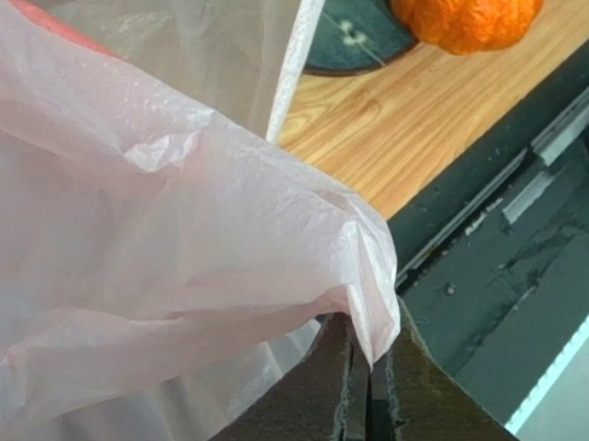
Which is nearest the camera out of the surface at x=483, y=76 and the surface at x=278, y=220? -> surface at x=278, y=220
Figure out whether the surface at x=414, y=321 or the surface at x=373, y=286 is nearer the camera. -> surface at x=373, y=286
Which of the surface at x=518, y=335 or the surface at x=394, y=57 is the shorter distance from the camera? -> surface at x=394, y=57
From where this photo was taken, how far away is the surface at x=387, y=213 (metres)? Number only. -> 0.431
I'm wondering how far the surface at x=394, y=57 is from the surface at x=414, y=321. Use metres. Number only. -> 0.147
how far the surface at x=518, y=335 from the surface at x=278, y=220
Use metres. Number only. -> 0.394
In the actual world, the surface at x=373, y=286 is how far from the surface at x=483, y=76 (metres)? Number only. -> 0.387
